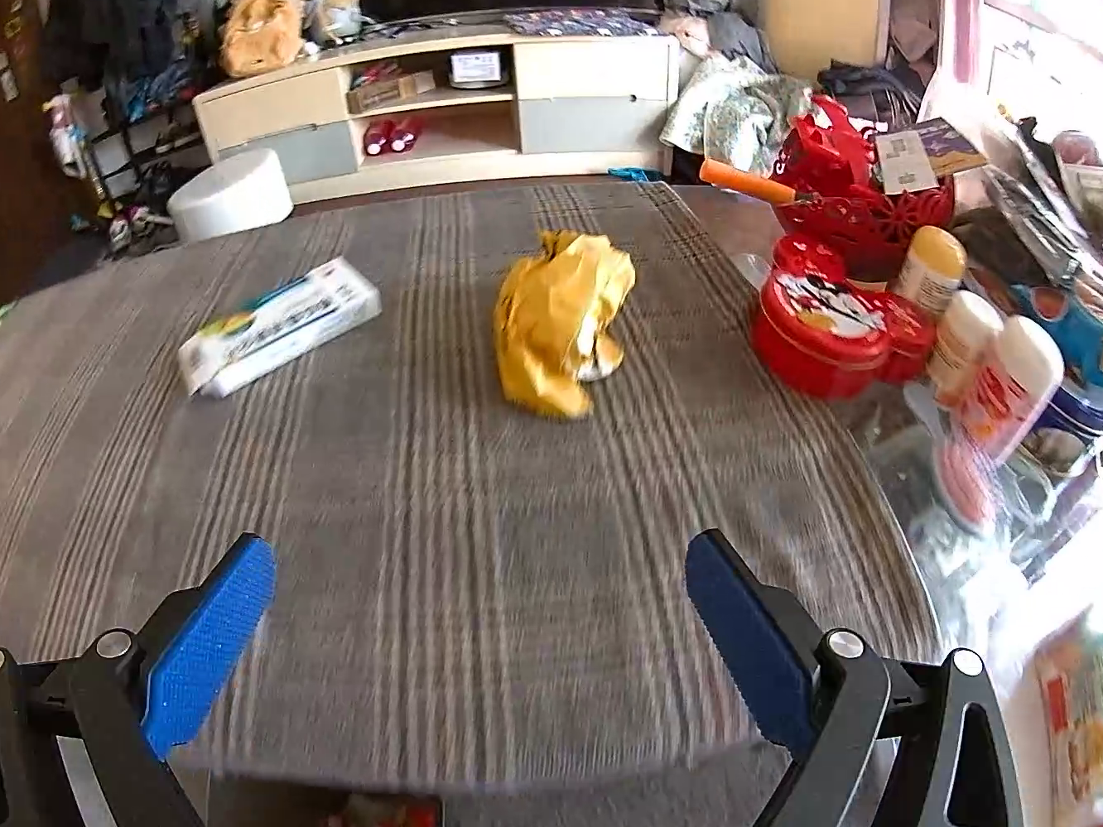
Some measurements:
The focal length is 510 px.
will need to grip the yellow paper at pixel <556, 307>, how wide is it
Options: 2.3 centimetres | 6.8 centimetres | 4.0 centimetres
6.8 centimetres
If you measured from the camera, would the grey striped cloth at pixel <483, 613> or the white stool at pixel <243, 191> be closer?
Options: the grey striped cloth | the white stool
the grey striped cloth
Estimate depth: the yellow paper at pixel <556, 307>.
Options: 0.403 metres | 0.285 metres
0.285 metres
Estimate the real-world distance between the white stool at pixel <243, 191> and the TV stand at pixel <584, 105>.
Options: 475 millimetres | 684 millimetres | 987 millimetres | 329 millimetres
987 millimetres
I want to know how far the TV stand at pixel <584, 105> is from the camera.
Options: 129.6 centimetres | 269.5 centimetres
129.6 centimetres
